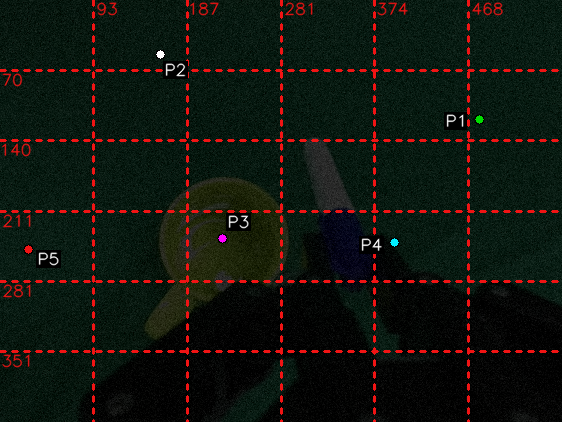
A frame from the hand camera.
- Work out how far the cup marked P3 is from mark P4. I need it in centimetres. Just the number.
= 16.4
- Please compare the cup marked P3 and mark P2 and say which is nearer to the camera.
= cup marked P3
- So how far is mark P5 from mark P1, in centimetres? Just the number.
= 45.9
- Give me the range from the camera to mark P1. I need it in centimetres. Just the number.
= 47.0
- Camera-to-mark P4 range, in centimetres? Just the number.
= 41.1
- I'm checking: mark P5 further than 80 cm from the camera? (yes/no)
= No
